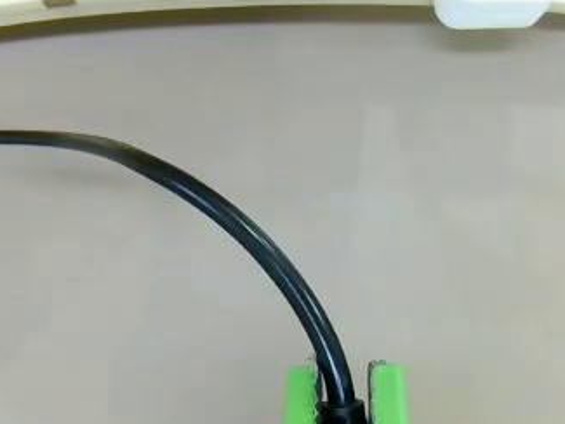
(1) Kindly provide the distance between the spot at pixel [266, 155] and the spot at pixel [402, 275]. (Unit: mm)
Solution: 118 millimetres
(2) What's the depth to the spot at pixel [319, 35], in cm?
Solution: 42.2 centimetres
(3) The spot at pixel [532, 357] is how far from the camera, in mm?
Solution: 387 millimetres
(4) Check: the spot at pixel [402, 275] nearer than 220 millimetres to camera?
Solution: no
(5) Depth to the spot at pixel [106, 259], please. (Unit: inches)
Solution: 16.1 inches
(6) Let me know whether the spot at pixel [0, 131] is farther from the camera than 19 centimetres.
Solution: yes
